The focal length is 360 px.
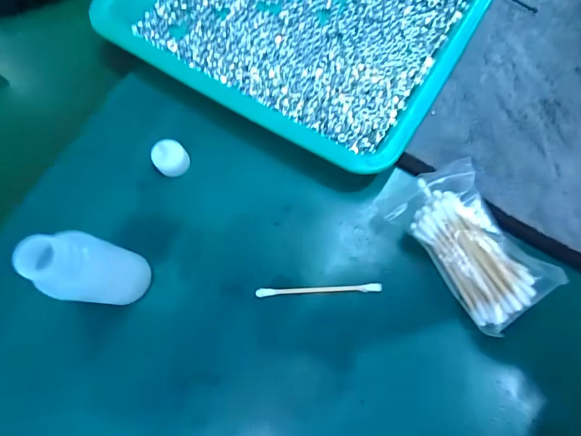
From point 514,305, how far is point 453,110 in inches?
5.04

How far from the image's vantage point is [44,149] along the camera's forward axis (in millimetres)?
279

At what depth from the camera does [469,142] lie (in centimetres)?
22.2

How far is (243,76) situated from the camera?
0.235 metres

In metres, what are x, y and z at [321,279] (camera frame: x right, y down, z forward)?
(0.019, 0.036, 0.209)

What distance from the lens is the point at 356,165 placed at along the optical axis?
0.654 feet

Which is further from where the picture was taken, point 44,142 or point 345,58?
point 44,142

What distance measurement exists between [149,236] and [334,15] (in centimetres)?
19.3

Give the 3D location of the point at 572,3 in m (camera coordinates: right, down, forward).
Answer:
(0.212, -0.161, 0.253)

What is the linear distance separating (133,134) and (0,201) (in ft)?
0.359

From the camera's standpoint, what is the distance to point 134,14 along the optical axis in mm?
257

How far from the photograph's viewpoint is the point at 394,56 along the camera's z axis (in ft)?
0.786

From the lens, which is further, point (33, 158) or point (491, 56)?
point (33, 158)

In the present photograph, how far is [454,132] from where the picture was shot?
0.227 m

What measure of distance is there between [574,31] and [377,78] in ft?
0.523

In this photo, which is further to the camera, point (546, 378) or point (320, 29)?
point (320, 29)

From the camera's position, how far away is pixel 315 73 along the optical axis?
0.235 meters

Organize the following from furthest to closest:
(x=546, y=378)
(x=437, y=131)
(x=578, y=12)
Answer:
1. (x=578, y=12)
2. (x=437, y=131)
3. (x=546, y=378)

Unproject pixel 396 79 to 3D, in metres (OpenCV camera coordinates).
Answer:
(0.069, -0.090, 0.229)

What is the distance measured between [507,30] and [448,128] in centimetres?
9.6

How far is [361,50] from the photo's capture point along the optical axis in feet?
0.796

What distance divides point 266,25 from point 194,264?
0.167 metres

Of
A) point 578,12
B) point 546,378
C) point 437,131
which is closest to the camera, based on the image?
point 546,378
